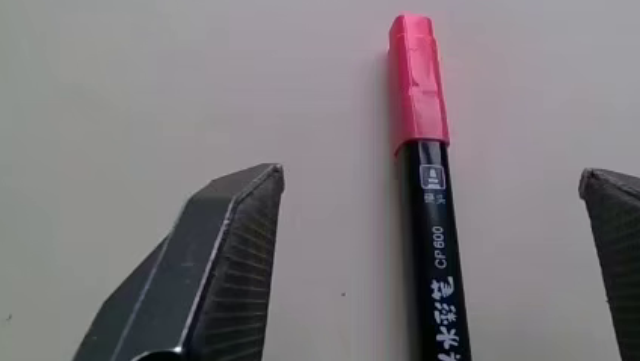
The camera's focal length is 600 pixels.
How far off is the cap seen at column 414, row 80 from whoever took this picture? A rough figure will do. The cap seen at column 414, row 80 sits about 14 cm away.
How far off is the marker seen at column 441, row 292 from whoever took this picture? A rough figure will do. The marker seen at column 441, row 292 sits about 12 cm away.
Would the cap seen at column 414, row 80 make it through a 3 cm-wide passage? yep
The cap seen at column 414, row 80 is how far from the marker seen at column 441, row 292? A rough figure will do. roughly 5 cm
